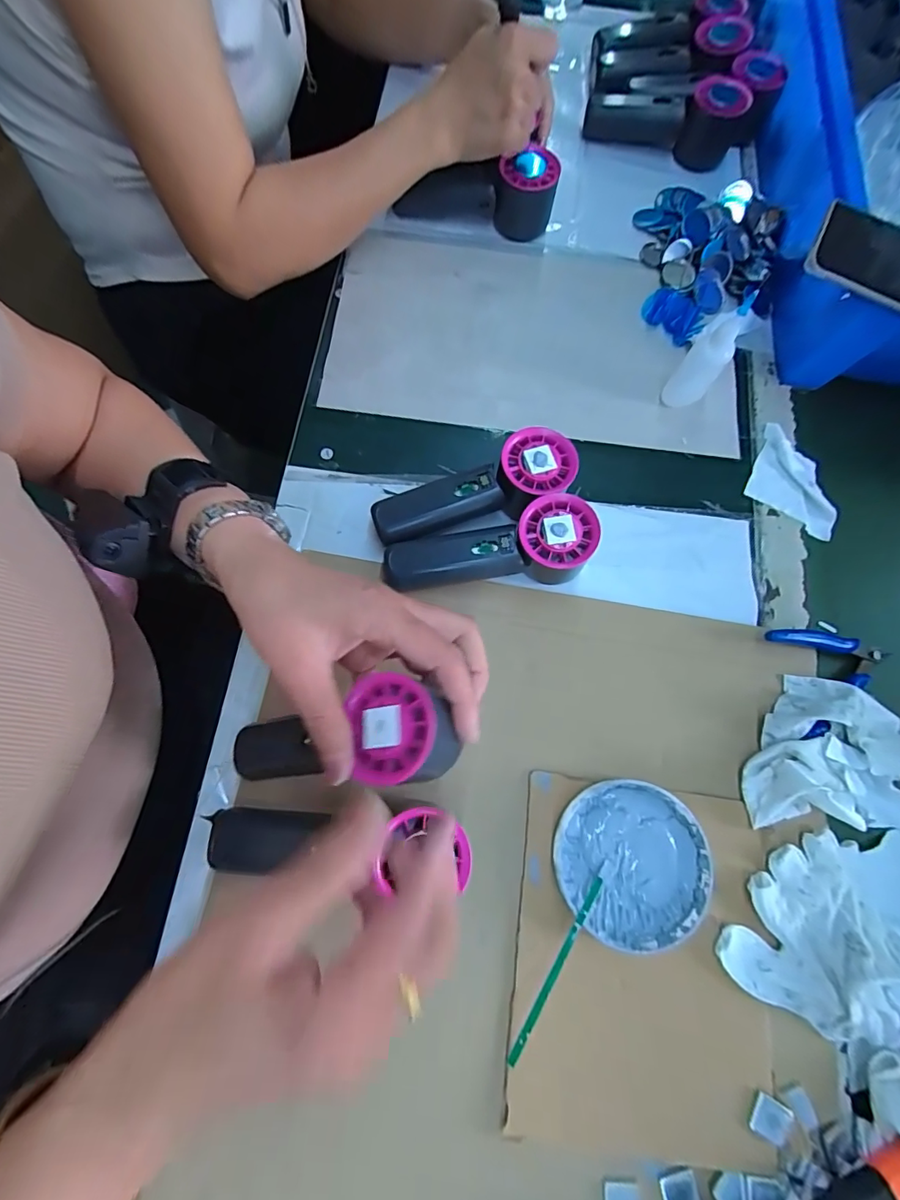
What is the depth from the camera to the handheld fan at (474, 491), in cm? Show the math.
Edges: (380, 543), (573, 445)
Physical size parallel to the image plane ≈ 17.0 cm
Size in pixels = √((573 - 380)² + (543 - 445)²) = 216 px
Focal length ≈ 480 px
Depth = focal length · physical size / size in pixels = 480 · 17.0 / 216 = 37.8 cm
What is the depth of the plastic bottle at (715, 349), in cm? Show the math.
Edges: (752, 292), (682, 407)
Physical size parallel to the image plane ≈ 11.1 cm
Size in pixels = √((752 - 682)² + (407 - 292)²) = 135 px
Depth = focal length · physical size / size in pixels = 480 · 11.1 / 135 = 39.5 cm
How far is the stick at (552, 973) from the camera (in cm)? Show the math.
Edges: (601, 877), (509, 1067)
Physical size parallel to the image plane ≈ 12.7 cm
Size in pixels = √((601 - 509)² + (1067 - 877)²) = 211 px
Depth = focal length · physical size / size in pixels = 480 · 12.7 / 211 = 28.9 cm
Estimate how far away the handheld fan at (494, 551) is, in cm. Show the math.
Edges: (386, 547), (600, 536)
Physical size parallel to the image plane ≈ 16.3 cm
Size in pixels = √((600 - 386)² + (547 - 536)²) = 214 px
Depth = focal length · physical size / size in pixels = 480 · 16.3 / 214 = 36.6 cm
